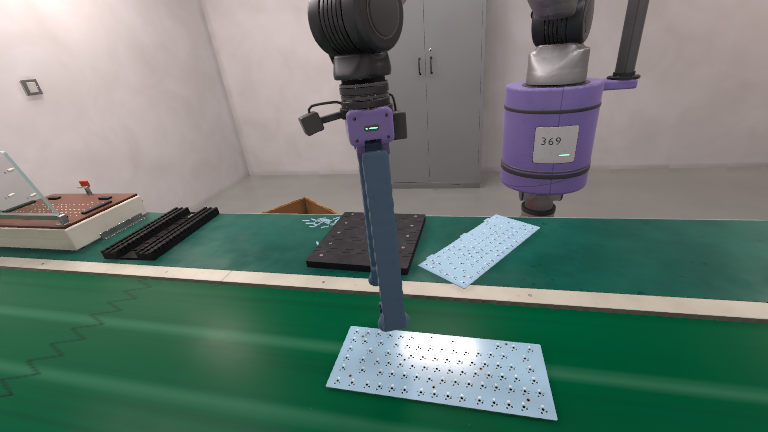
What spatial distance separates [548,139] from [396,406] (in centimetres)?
91.3

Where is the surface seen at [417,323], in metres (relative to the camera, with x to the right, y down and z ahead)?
(0.061, 0.195, 0.610)

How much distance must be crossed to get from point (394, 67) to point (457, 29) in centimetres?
54.4

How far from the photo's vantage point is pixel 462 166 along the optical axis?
9.750ft

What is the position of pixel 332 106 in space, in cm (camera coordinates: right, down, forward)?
(-52.7, -112.0, 344.7)

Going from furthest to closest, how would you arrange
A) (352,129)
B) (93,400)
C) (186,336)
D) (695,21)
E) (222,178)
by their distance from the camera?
(222,178), (695,21), (186,336), (93,400), (352,129)

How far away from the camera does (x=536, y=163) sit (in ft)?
3.605

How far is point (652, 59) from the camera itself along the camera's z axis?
2702mm

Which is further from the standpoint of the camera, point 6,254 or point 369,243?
point 6,254

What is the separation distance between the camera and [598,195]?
8.778ft

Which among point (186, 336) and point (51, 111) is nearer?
point (186, 336)

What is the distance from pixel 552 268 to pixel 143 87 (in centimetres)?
324.3

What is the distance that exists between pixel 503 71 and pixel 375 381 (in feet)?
10.121

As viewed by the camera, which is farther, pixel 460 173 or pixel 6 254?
pixel 460 173

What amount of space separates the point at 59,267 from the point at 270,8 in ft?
10.070

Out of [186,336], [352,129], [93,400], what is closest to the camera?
[352,129]

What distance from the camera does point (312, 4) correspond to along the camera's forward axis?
38.5 cm

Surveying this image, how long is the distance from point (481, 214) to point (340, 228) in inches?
73.59

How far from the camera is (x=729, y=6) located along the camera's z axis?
2465 mm

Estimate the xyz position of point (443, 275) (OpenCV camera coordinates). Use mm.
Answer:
(125, 125, 711)

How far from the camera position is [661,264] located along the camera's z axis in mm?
681

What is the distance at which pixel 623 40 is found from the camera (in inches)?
40.22

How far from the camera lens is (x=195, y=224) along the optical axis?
1.032 m
